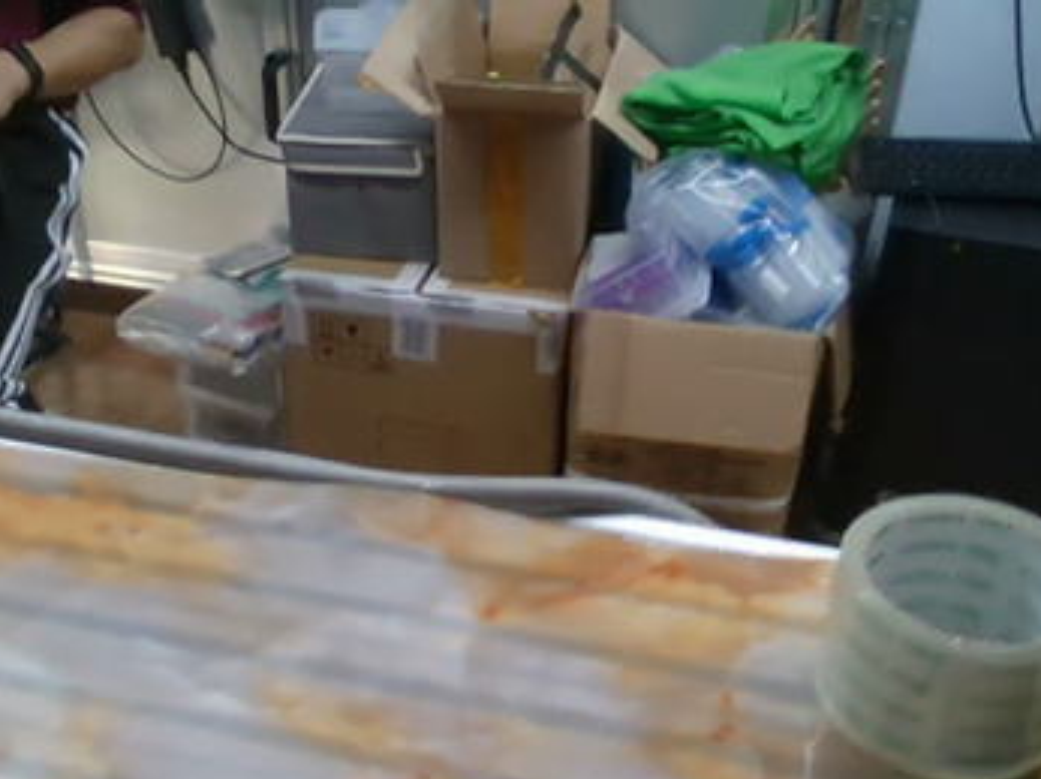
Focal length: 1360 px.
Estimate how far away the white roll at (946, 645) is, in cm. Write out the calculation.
Real span ≈ 11.1 cm
Opposite edges: (908, 768), (991, 504)
Span in pixels = √((991 − 908)² + (768 − 504)²) = 277 px
Depth = focal length × real span / span in pixels = 1360 × 11.1 / 277 = 54.5 cm
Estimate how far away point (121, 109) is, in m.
2.199
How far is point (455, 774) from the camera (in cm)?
50.4
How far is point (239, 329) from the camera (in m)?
2.001
